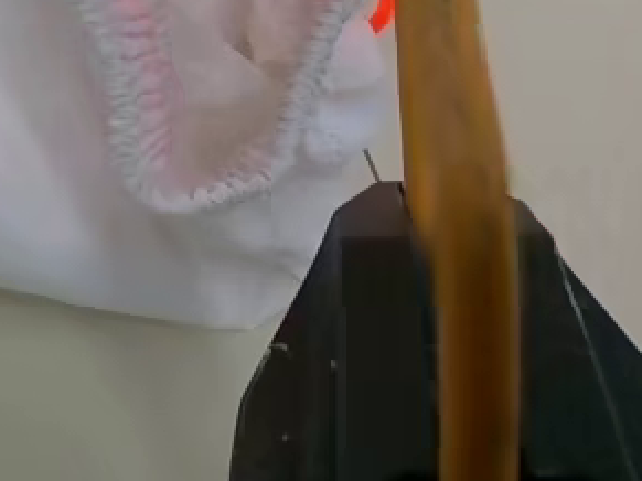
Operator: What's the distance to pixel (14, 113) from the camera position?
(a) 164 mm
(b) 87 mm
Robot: (a) 164 mm
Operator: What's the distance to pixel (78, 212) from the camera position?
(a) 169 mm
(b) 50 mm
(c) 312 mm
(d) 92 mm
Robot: (a) 169 mm
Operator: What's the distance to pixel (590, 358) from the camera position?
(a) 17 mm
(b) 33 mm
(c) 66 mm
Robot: (c) 66 mm
